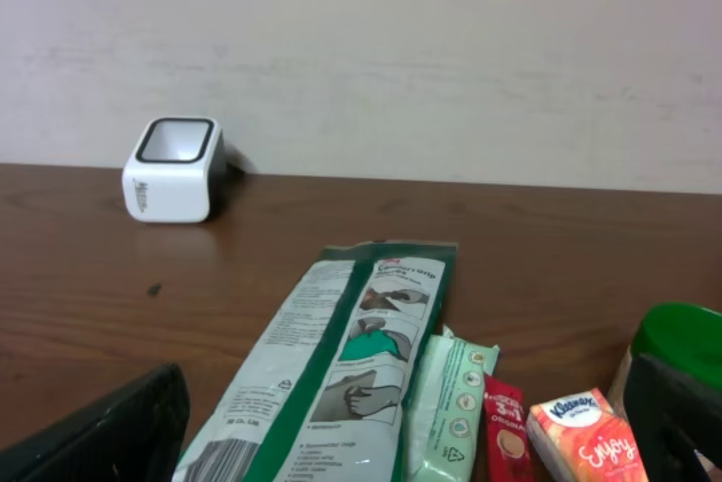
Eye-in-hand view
1. In the wrist cam view, is the red sachet up or down from where the gripper points, and by how much?
down 14.5 centimetres
2. left or right for the pale green packet at <443, 421>
right
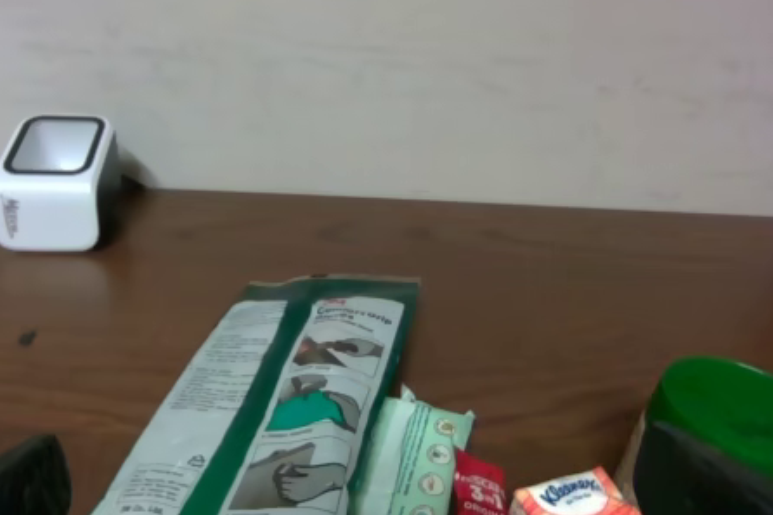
3. In the wrist cam view, is the pale green packet up or down from where the gripper points, and by how much?
down 13.7 centimetres
4. left or right for the red sachet
right
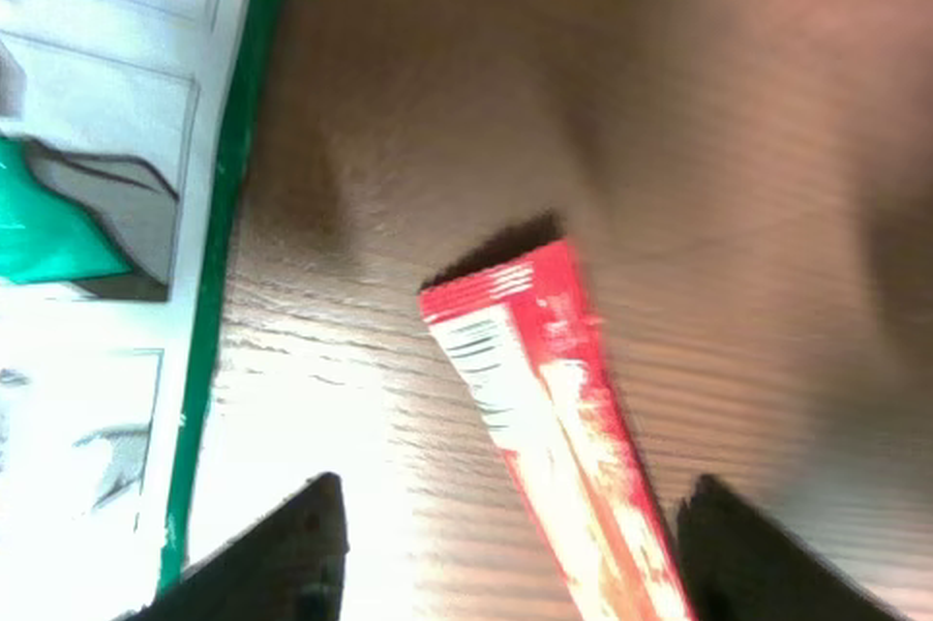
5. In the wrist cam view, is the red sachet up or down from where the gripper points, and by how much?
up 0.6 centimetres
